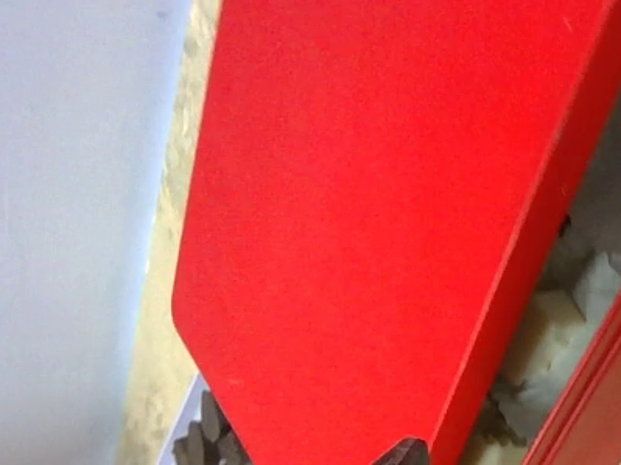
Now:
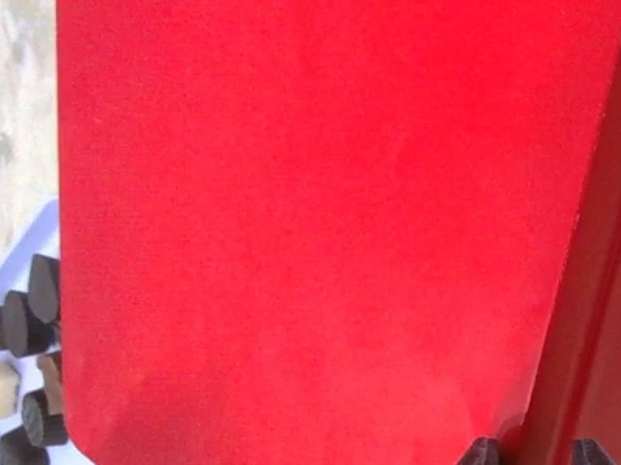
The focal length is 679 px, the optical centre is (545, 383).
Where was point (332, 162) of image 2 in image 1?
[335, 286]
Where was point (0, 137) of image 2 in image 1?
hidden
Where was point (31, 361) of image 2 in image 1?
out of view
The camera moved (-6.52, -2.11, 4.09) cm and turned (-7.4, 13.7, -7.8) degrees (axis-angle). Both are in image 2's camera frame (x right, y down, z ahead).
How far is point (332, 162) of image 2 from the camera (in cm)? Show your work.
Match in image 1: (335, 286)
Lens distortion: small
Without the rotation = (335, 286) rotated by (7.4, -13.7, 7.8) degrees = (153, 134)
Disparity in x = 153 − 332 = -179 px
Pixels from centre = 153 − 545 = -392 px
Depth = (focal length × move right − pixels from centre × move ahead) ÷ disparity = (679 × (-6.52) − (-392) × 4.09) ÷ (-179) = (-4427.08 − (-1603.28)) ÷ (-179) = -2823.8 ÷ (-179) = 15.8 cm
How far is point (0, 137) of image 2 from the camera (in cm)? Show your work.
Match in image 1: hidden, so can't triangulate
Depth ≈ 36.9 cm
